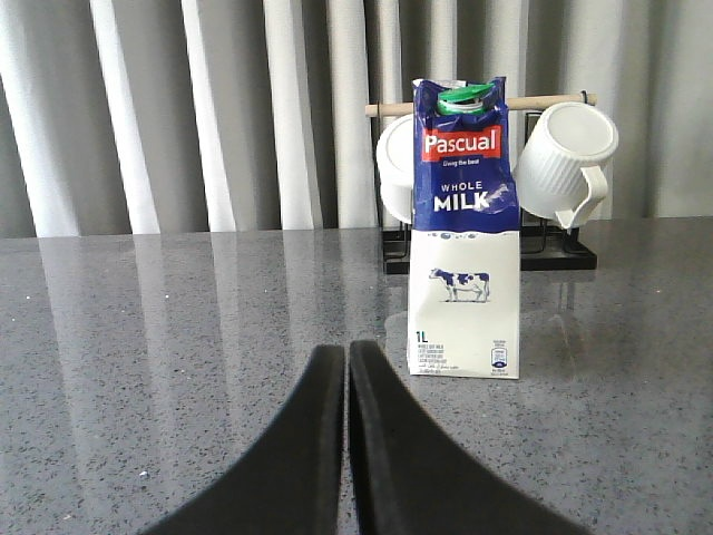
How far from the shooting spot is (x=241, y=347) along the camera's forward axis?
1.454 ft

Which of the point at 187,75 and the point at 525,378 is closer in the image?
the point at 525,378

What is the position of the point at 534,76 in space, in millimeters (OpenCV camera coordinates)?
(237, -223, 736)

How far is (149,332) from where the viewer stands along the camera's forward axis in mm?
479

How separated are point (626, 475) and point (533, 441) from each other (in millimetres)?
50

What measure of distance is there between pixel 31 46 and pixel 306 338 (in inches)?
23.26

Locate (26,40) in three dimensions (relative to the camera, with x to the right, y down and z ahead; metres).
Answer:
(-0.438, -0.268, 0.728)

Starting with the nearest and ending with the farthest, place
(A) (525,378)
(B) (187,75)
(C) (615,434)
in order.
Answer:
(C) (615,434)
(A) (525,378)
(B) (187,75)

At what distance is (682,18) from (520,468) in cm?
66.3

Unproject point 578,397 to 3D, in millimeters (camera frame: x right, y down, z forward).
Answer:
(144, 100, 358)

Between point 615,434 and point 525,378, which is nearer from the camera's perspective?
point 615,434

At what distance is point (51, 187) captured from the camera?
30.99 inches

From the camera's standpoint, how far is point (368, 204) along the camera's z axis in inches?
30.30

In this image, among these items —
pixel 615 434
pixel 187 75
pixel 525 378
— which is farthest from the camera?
pixel 187 75

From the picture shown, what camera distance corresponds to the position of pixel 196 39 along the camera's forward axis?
0.71 metres

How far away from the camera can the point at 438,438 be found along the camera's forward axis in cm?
7.7

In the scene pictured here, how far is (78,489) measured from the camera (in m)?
0.30

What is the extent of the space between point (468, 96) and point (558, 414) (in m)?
0.20

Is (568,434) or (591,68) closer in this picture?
(568,434)

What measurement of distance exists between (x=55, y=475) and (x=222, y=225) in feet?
1.65

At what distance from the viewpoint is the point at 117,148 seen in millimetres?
777

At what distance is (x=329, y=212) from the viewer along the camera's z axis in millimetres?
796

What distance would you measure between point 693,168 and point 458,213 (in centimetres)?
57.6
